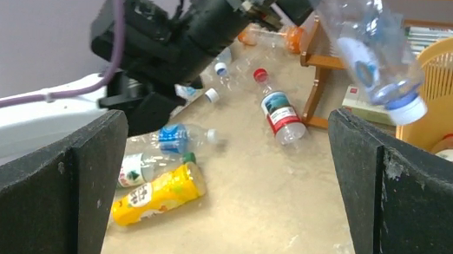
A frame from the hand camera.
1. Quick one: is the yellow bottle at 176,187 under 4.6 inches wide? Answer yes or no.
yes
2. Give the true size of the yellow bottle at 176,187 along its longest axis. I need it in inches.
7.1 inches
3. Say the depth of the yellow bottle at 176,187. I need it in inches.
26.9 inches
